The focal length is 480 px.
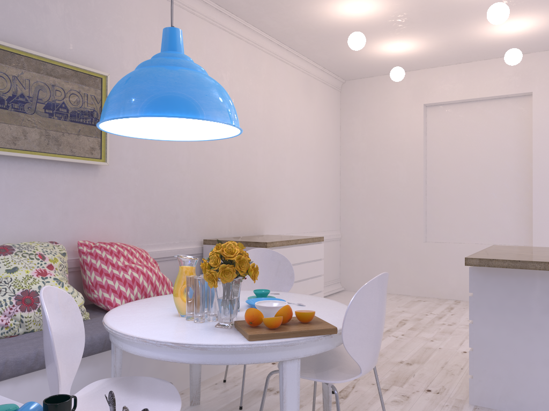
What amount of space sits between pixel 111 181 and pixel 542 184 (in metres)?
4.66

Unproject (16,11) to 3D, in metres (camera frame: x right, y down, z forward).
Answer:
(-1.50, -1.13, 2.77)

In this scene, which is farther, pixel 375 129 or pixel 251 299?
pixel 375 129

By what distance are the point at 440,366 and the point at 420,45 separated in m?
3.50

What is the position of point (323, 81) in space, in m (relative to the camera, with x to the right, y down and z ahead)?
(0.64, -1.63, 6.24)

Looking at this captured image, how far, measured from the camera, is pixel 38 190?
9.44ft

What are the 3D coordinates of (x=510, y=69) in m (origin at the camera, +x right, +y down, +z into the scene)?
(2.77, -1.60, 5.59)

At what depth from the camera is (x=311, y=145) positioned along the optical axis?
5.95m

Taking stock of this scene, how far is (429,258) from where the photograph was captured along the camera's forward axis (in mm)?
6048

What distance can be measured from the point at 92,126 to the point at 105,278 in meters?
1.01

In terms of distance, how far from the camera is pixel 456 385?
2.98 metres

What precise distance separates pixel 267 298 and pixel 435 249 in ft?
13.7

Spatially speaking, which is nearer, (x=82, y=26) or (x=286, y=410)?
(x=286, y=410)

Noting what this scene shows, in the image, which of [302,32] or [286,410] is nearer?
[286,410]

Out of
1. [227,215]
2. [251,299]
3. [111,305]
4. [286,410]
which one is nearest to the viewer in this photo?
[286,410]

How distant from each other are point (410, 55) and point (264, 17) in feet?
6.57

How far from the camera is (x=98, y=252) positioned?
2965mm

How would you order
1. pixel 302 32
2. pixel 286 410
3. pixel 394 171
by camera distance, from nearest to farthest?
1. pixel 286 410
2. pixel 302 32
3. pixel 394 171

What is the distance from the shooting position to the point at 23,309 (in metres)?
2.29

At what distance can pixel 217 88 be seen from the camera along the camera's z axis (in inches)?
70.3

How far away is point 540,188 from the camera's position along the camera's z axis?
213 inches

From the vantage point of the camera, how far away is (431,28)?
4.75 metres

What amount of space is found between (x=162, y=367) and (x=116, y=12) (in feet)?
8.03
